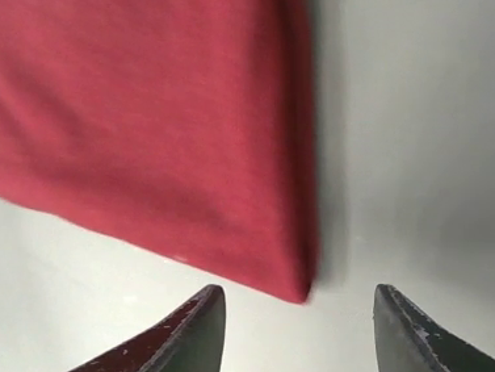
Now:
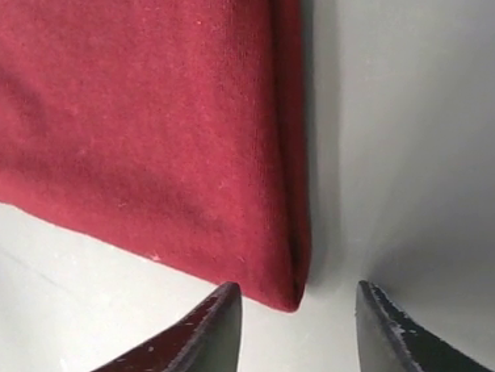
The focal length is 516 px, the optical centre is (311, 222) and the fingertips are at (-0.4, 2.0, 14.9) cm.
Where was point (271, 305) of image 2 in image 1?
[284, 298]
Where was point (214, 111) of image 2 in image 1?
[237, 129]
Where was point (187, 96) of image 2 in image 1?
[212, 116]
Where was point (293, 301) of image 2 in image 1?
[305, 294]
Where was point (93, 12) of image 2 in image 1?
[132, 44]
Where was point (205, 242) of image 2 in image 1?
[226, 243]
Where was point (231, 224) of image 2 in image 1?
[250, 227]
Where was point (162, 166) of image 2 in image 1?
[188, 176]
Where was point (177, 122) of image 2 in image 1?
[203, 139]
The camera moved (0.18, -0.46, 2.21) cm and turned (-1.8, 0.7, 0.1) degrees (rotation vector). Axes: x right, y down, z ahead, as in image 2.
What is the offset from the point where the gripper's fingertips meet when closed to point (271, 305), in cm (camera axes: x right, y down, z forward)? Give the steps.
Match in image 1: (284, 298)
Lens distortion: small
Without the rotation = (284, 298) rotated by (1.8, -0.7, -0.1) degrees = (278, 282)
Disparity in y = 282 - 305 = -23 px
Pixels from centre = 282 - 222 = 60 px
Depth = (focal length * move down - pixels from centre * move ahead) / disparity = (516 * (-0.46) - 60 * 2.21) / (-23) = (-237.36 - 132.6) / (-23) = -369.96 / (-23) = 16.1 cm
Right of the camera = (x - centre x) * depth / focal length = (271 - 311) * 16.1 / 516 = -1.2 cm
Down from the camera = (y - centre y) * depth / focal length = (305 - 222) * 16.1 / 516 = 2.6 cm
From the fingertips = (right, down, depth) - fingertips = (-1.2, 2.6, 16.1) - (-0.4, 2.0, 14.9) = (-0.8, 0.6, 1.2) cm
Between the fingers? maybe
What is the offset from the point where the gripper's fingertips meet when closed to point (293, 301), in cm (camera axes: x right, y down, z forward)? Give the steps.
Match in image 1: (305, 294)
Lens distortion: small
Without the rotation = (305, 294) rotated by (1.8, -0.7, -0.1) degrees = (299, 278)
Disparity in y = 278 - 301 = -23 px
Pixels from centre = 278 - 222 = 56 px
Depth = (focal length * move down - pixels from centre * move ahead) / disparity = (516 * (-0.46) - 56 * 2.21) / (-23) = (-237.36 - 123.76) / (-23) = -361.12 / (-23) = 15.7 cm
Right of the camera = (x - centre x) * depth / focal length = (293 - 311) * 15.7 / 516 = -0.5 cm
Down from the camera = (y - centre y) * depth / focal length = (301 - 222) * 15.7 / 516 = 2.4 cm
From the fingertips = (right, down, depth) - fingertips = (-0.5, 2.4, 15.7) - (-0.4, 2.0, 14.9) = (-0.1, 0.4, 0.8) cm
Between the fingers? yes
